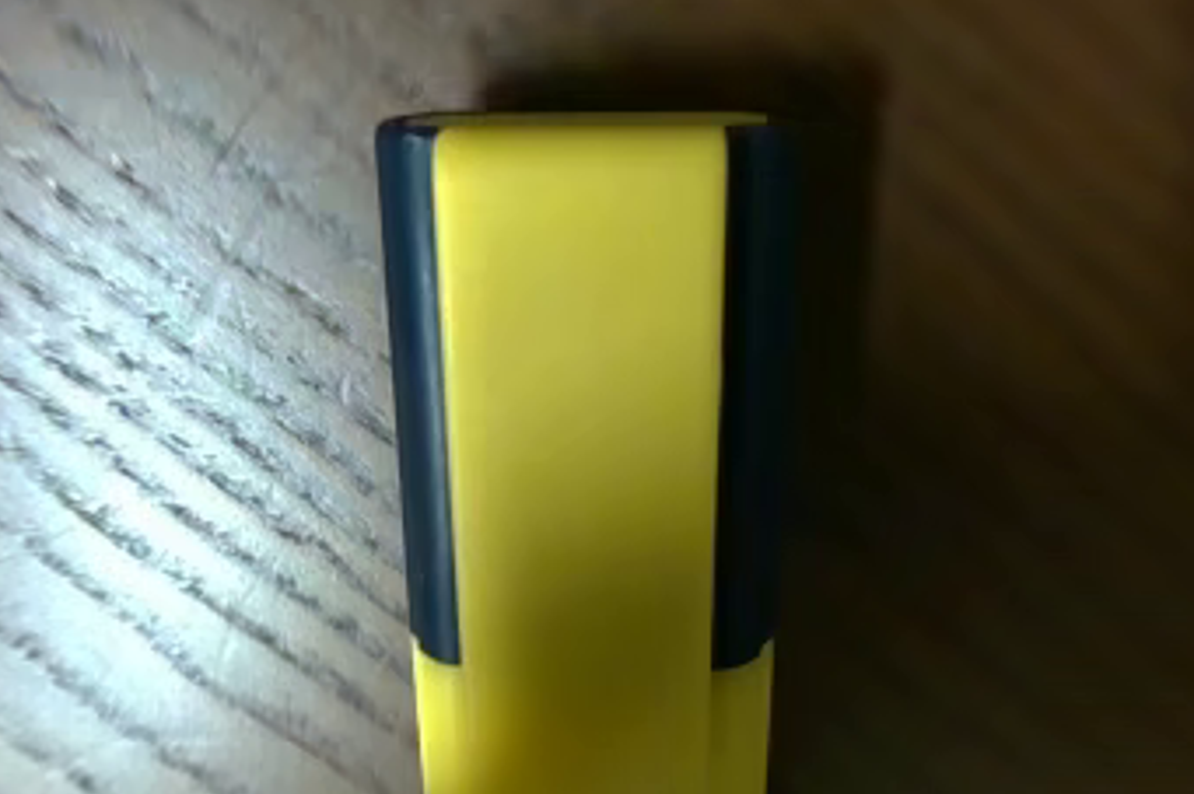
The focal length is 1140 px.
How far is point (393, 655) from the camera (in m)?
0.095
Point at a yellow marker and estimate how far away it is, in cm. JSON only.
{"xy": [586, 229], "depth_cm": 6.1}
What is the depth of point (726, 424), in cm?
6.4
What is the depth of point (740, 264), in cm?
6.2
